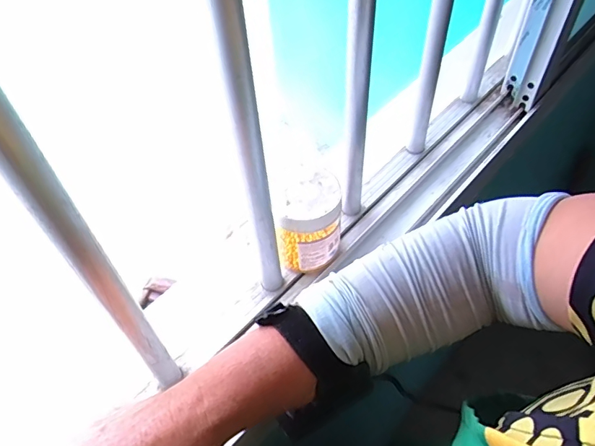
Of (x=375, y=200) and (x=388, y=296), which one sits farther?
(x=375, y=200)

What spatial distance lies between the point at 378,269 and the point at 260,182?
98 mm

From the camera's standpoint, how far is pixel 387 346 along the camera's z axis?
288mm

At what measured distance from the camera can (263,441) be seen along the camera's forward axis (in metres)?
1.187

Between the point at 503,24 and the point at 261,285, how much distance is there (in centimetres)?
49.5

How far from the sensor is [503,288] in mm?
279

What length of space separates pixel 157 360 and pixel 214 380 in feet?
0.261

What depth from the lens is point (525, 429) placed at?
0.235 meters

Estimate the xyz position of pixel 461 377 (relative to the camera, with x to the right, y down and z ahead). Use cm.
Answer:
(45.4, 43.0, 129.8)

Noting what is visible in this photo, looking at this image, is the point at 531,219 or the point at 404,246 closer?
the point at 531,219

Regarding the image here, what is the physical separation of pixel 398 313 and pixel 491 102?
412mm

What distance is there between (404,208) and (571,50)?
33.6 cm

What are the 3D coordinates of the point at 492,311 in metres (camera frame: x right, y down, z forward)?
(0.126, 0.057, 0.302)

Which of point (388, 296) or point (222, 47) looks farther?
point (388, 296)

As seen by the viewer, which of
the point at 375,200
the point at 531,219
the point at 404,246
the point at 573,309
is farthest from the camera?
the point at 375,200

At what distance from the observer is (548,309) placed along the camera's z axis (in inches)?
10.07

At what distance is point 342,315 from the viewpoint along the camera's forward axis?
283mm

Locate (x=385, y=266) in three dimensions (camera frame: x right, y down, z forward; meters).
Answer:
(0.056, 0.028, 0.295)

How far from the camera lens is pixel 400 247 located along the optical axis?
11.92 inches

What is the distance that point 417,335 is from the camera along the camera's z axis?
28.9 cm

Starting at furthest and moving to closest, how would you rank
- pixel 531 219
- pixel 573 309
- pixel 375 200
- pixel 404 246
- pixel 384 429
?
1. pixel 384 429
2. pixel 375 200
3. pixel 404 246
4. pixel 531 219
5. pixel 573 309

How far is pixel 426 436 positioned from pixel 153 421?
924mm

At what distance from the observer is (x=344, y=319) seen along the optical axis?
0.282m
